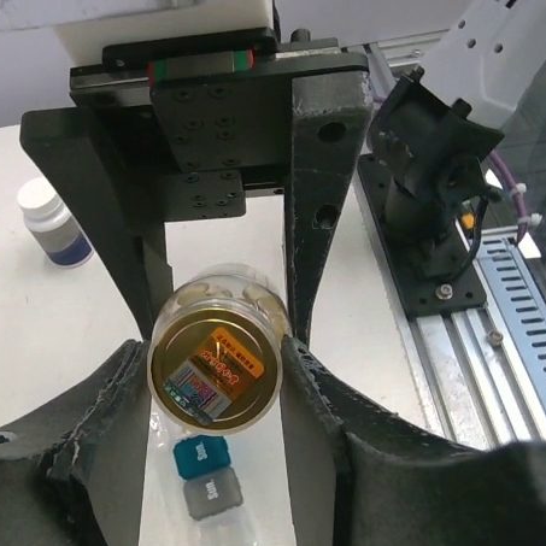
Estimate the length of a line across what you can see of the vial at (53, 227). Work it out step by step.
True span ≈ 9.1 cm
Edges: (25, 185), (78, 264)
Apparent span = sqrt((78 - 25)^2 + (264 - 185)^2) = 95 px
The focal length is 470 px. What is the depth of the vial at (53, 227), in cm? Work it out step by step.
Distance from the camera = focal length * true span / apparent span = 470 * 9.1 / 95 = 45.0 cm
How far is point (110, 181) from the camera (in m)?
0.149
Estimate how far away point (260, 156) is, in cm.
16.8
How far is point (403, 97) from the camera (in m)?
0.351
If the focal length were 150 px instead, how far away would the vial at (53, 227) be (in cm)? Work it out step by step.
Distance from the camera = focal length * true span / apparent span = 150 * 9.1 / 95 = 14.4 cm
